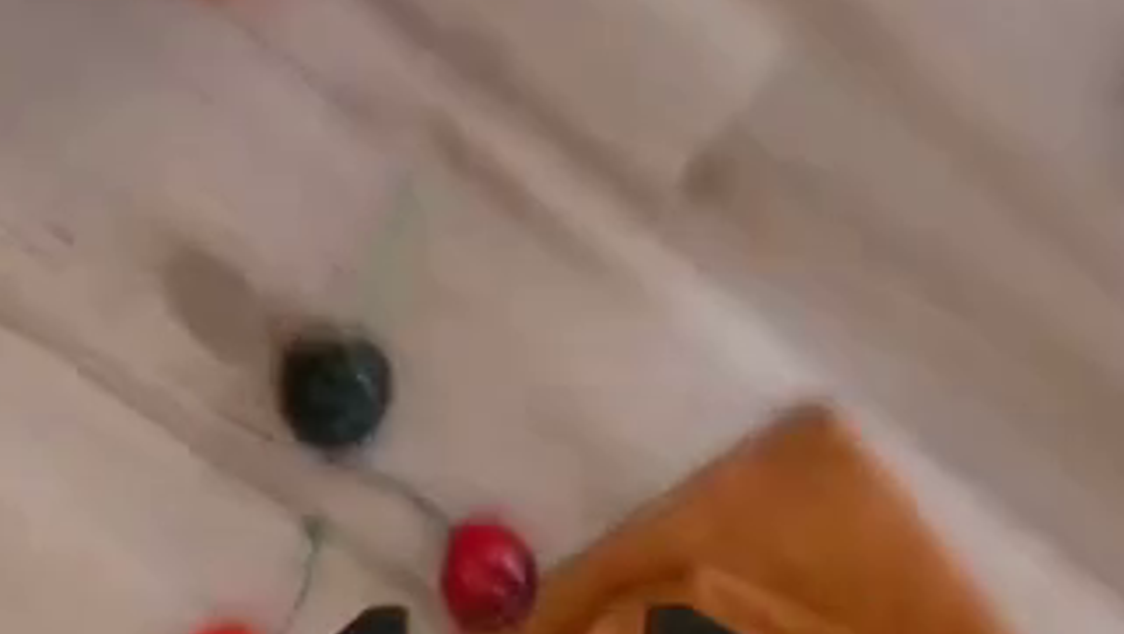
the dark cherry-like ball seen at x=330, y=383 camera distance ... 22cm.
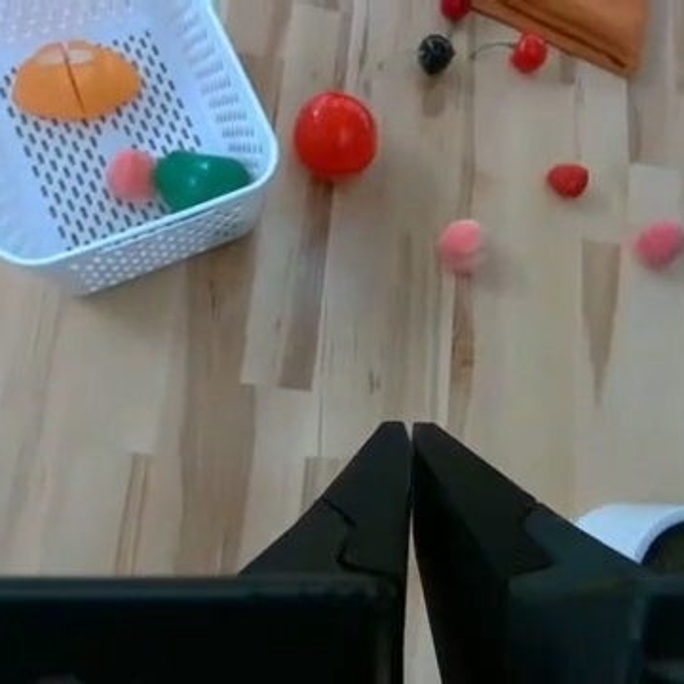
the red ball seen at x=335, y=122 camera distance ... 38cm.
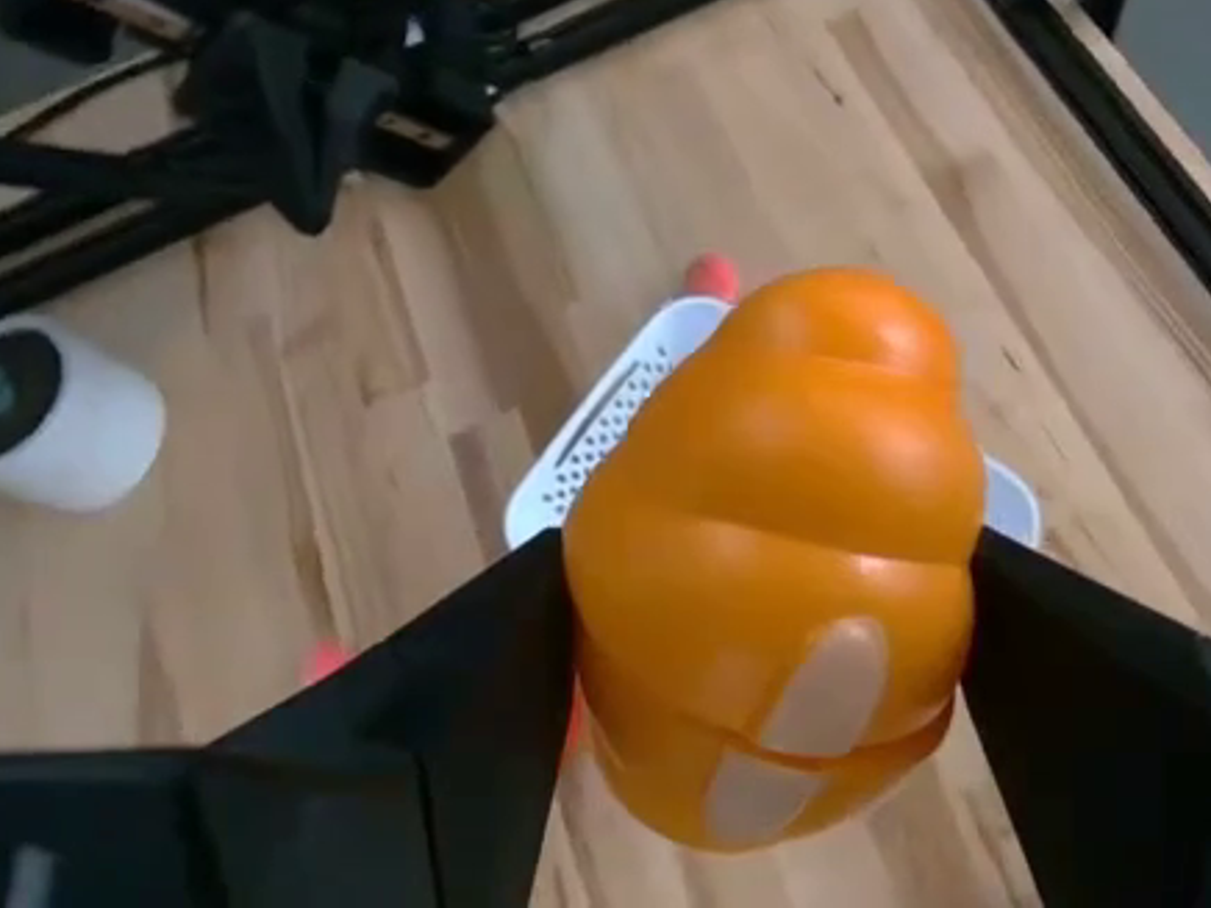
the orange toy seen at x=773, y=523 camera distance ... 8cm.
